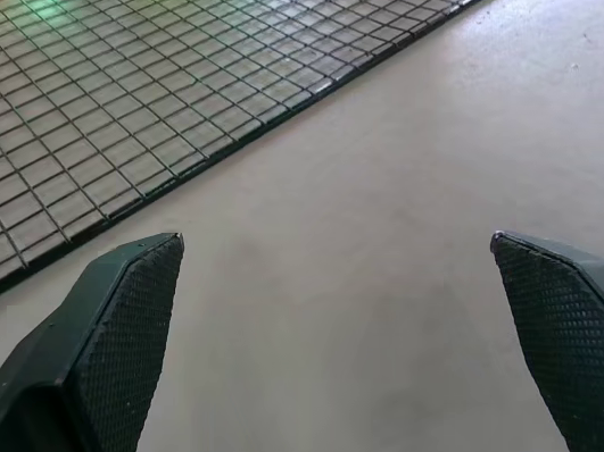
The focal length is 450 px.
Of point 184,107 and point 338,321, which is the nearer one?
point 338,321

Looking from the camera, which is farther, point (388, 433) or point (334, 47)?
point (334, 47)

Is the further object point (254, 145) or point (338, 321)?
point (254, 145)

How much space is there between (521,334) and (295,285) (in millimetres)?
61

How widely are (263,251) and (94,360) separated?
0.081 meters

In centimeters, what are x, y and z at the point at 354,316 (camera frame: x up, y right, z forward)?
(-2.5, 1.5, 12.5)

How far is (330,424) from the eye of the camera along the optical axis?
0.350ft

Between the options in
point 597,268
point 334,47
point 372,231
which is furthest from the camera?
point 334,47

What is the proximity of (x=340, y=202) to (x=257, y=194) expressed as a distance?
0.094ft

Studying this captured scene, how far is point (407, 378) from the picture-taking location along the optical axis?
0.367 ft

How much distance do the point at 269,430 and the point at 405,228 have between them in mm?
74

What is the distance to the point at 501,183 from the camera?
15.6cm

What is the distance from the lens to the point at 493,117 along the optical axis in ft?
0.590

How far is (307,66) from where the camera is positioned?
0.201 meters

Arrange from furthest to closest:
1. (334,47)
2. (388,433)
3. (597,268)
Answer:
(334,47) > (388,433) > (597,268)

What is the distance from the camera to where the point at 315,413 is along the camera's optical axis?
10.8 cm

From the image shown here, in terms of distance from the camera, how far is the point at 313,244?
14.1 cm

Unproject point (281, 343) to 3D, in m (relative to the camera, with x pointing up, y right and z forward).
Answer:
(-0.031, -0.005, 0.119)

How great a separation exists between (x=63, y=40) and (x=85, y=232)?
12.9 cm

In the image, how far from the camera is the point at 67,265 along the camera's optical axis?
13.9 cm

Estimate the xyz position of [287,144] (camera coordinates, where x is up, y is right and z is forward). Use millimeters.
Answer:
(31, -5, 173)

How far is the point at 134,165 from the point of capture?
0.163m

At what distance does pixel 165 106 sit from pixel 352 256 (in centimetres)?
10.3
